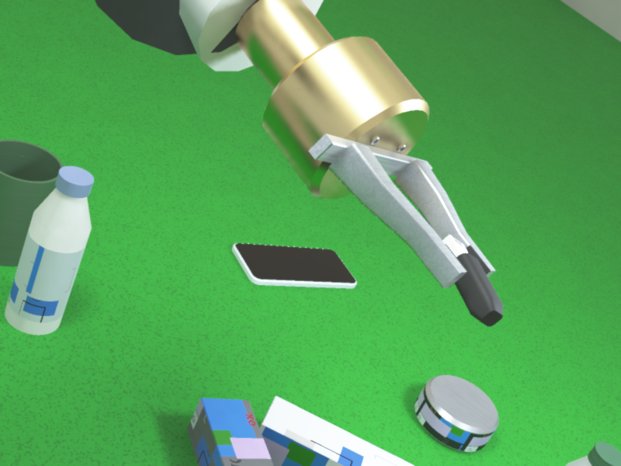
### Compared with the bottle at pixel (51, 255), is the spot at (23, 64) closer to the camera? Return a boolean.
false

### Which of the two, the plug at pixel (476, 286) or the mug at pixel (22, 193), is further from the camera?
The mug sits farther back.

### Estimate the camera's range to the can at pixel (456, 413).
That's 36.4 inches.

